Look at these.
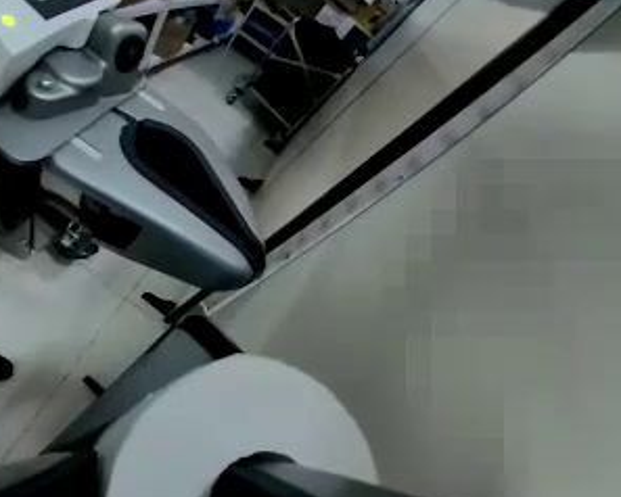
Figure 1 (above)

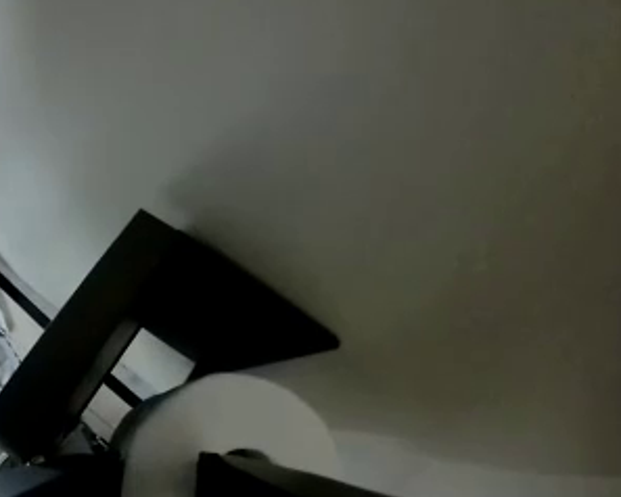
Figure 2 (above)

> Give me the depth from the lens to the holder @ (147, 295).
4.2 inches
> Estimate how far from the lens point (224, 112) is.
2.9 inches
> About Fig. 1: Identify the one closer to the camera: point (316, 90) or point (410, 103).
point (410, 103)
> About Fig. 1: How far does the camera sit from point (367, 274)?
14.3 inches
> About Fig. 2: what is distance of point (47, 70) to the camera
3.0 inches
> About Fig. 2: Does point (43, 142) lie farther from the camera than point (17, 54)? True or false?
true
